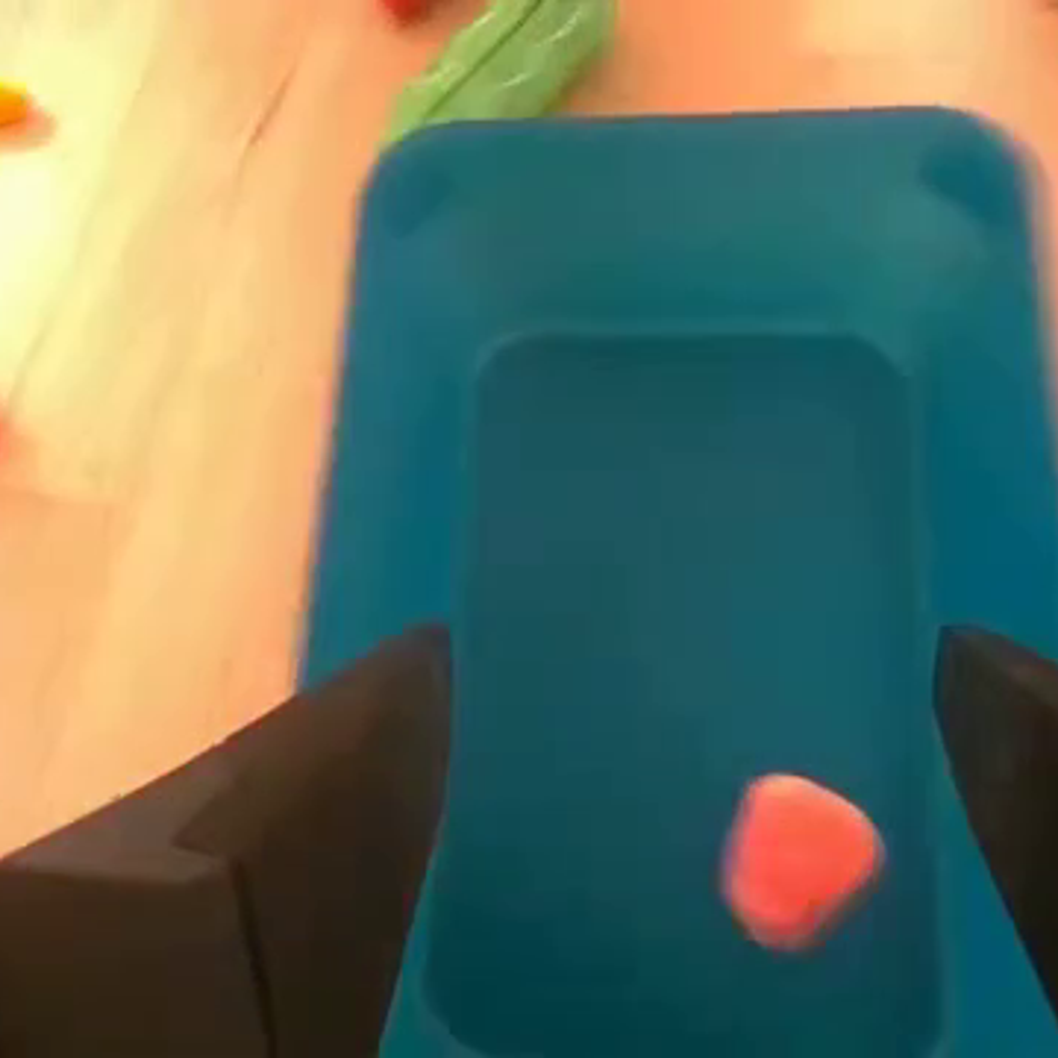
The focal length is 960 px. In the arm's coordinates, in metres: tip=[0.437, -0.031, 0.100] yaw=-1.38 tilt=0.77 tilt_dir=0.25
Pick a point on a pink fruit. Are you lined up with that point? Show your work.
Pink fruit: at (800, 853)
Spot straight below the gripper: (665, 811)
Error right in the picture ≈ 0.024 m
Error up in the picture ≈ -0.012 m
Picture right, in the arm's axes = (cos(yaw), sin(yaw)) = (cos(-1.38), sin(-1.38)) = (0.190, -0.982)
Picture up, in the arm's axes = (-sin(yaw), cos(yaw)) = (0.982, 0.190)
Move = error right × picture right + error up × picture up = 0.024 × (0.190, -0.982) + (-0.012) × (0.982, 0.190) = (-0.007, -0.026) m
New position = tip + move = (0.437, -0.031) + (-0.007, -0.026) = (0.430, -0.057) m
Length of the move = √((-0.007)² + (-0.026)²) = 0.027 m
Lined up (within 0.02 m)? 0.027 ≥ 0.02, so no
